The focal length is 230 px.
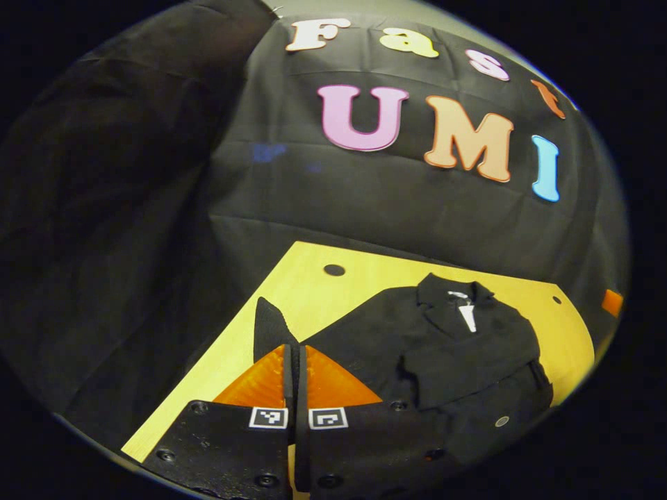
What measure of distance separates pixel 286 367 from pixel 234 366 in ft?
0.64

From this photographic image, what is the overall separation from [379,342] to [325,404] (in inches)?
10.34

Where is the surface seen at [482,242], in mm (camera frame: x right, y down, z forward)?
(549, -34, 670)

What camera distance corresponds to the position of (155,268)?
45.0cm

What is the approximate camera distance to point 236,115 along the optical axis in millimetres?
648

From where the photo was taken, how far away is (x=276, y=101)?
2.029ft

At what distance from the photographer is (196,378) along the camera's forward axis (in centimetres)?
19.8

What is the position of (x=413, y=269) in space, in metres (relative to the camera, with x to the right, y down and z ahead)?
(0.214, 0.057, 0.562)

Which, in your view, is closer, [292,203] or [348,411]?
[348,411]

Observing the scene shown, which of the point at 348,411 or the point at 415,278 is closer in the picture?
the point at 348,411

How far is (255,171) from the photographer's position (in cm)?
73.5

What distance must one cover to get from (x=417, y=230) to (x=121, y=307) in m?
0.90

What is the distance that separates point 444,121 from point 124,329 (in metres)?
1.12

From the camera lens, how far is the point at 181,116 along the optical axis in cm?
38.9

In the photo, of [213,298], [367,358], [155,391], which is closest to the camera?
[367,358]

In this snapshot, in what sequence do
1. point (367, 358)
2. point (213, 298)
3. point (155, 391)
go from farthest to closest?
point (213, 298)
point (155, 391)
point (367, 358)

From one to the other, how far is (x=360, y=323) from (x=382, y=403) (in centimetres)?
28.7

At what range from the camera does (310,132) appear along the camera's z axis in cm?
65.6

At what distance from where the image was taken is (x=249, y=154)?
711 mm

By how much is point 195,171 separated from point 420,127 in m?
0.75

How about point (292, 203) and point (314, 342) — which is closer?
point (314, 342)

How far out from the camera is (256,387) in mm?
81

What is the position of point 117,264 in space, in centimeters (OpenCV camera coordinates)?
(-46.7, 3.7, 30.5)
